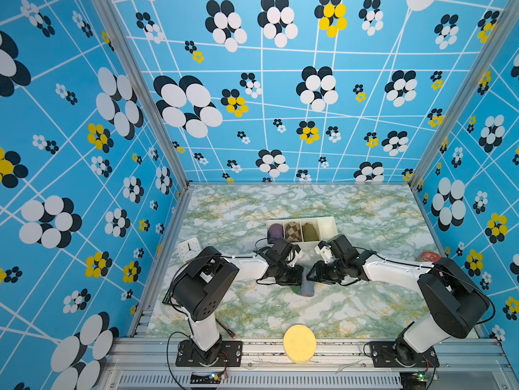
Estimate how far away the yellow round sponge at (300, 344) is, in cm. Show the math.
Edge pixels: (283, 344), (316, 344)
Real size ≈ 10.2 cm
Size in the image = 316 - 283 = 33 px
Focal length ≈ 240 px
Distance from the camera = focal length * real size / size in the image = 240 * 10.2 / 33 = 74.2 cm
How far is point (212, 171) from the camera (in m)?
1.21
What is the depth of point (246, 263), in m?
0.59
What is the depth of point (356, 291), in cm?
88.2
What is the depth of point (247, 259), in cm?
63.4
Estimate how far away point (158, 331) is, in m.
0.80
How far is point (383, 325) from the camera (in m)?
0.81
